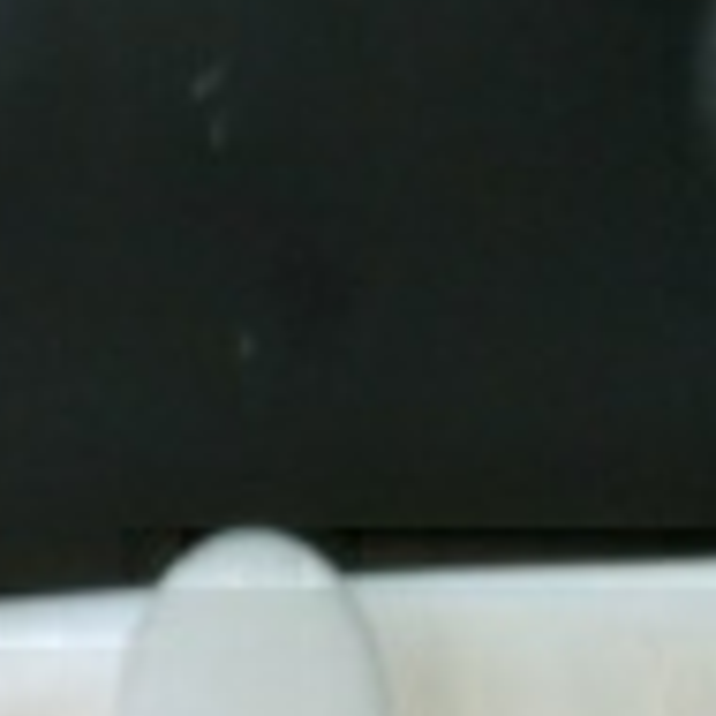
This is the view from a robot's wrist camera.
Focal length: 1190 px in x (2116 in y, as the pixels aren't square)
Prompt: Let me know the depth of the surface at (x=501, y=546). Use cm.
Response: The depth is 10.8 cm.

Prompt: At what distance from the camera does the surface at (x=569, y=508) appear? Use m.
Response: Approximately 0.113 m.

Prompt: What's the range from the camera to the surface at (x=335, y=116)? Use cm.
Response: About 9.7 cm from the camera.

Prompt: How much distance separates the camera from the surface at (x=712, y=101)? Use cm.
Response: Maybe 10.1 cm.

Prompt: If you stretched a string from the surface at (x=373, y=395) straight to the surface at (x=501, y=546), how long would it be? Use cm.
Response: My estimate is 1.3 cm.

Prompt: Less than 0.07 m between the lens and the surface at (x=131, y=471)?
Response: nope

